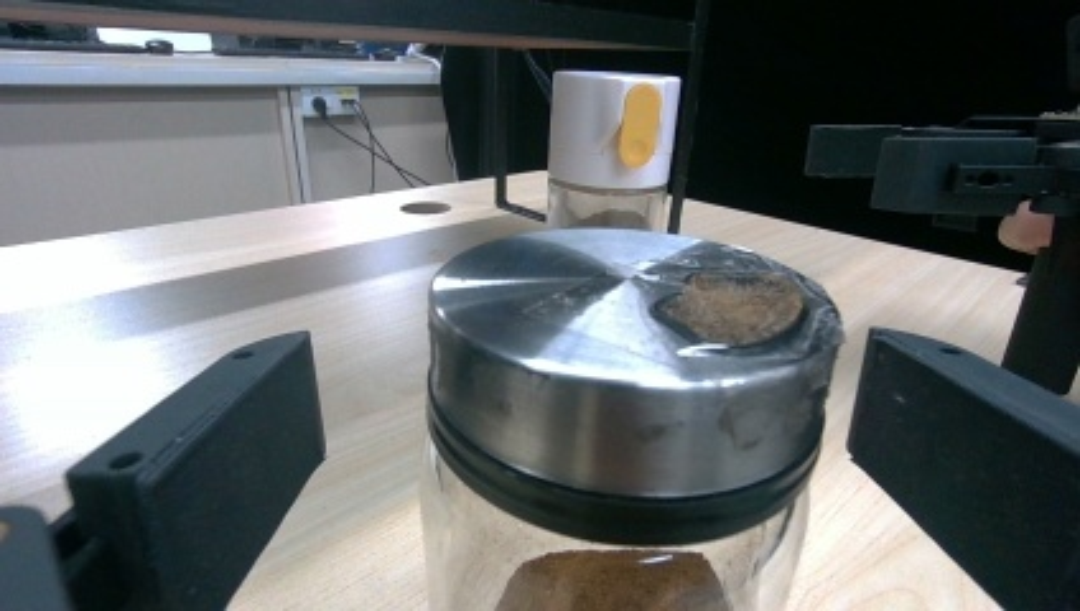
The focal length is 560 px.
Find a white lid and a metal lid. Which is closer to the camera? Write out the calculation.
White lid: pixel (602, 100), depth ≈ 26.8 cm
Metal lid: pixel (604, 393), depth ≈ 7.4 cm
Depths: 7.4 < 26.8
Closer: metal lid
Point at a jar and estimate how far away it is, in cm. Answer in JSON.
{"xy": [554, 500], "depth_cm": 8.1}
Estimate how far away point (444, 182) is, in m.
2.01
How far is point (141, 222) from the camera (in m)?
1.44
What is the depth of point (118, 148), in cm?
136.1
